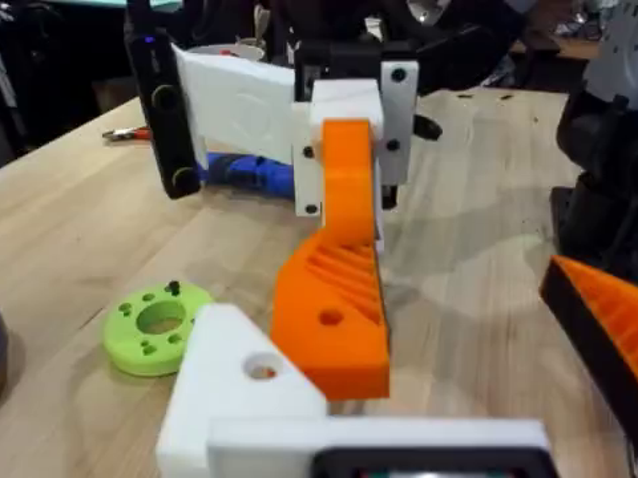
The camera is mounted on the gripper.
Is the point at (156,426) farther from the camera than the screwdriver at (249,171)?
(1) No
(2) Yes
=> (1) No
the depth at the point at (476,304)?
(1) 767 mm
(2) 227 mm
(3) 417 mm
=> (3) 417 mm
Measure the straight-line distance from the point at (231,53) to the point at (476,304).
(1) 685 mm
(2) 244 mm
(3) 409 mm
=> (1) 685 mm
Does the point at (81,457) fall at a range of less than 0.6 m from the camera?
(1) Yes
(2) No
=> (1) Yes
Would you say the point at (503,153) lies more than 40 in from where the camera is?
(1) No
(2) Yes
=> (1) No
